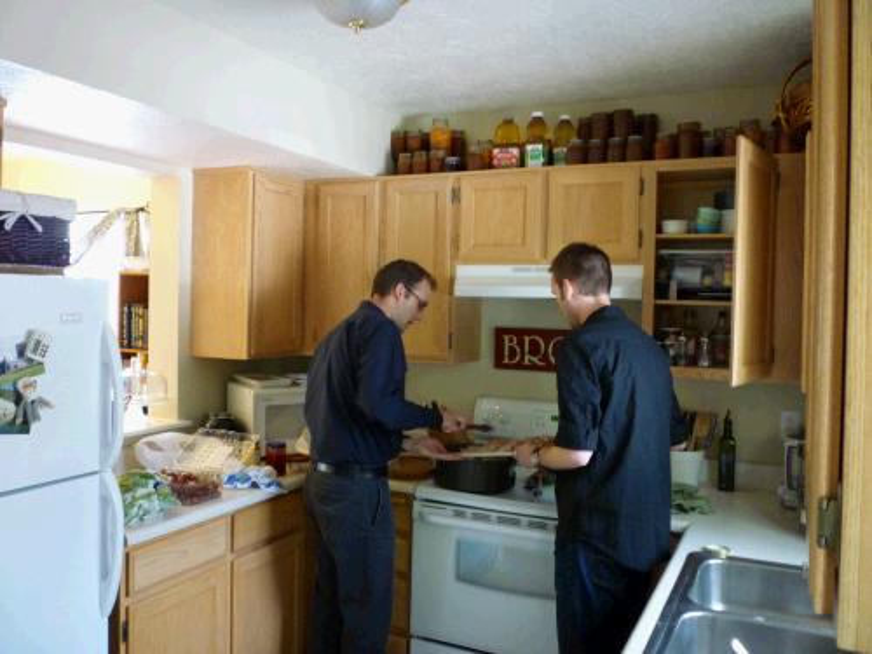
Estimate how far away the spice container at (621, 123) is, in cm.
285.0
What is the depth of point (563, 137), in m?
2.95
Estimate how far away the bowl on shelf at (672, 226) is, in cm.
268.4
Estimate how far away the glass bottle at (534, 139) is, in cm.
294.1
